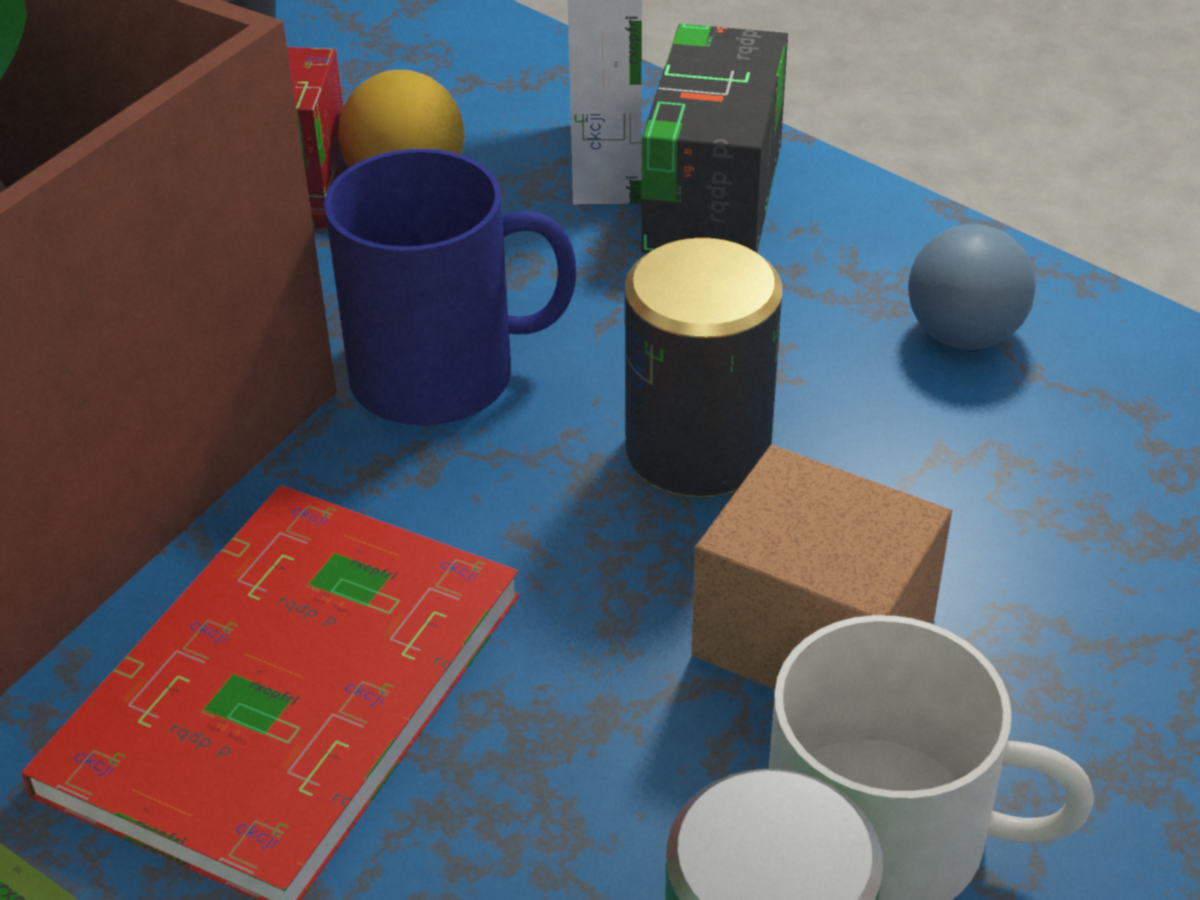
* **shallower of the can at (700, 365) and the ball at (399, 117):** can
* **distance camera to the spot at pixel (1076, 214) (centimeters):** 243.5
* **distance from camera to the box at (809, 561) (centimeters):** 77.8
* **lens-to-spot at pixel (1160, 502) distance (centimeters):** 90.4
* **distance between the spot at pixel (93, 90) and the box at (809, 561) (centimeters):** 43.1
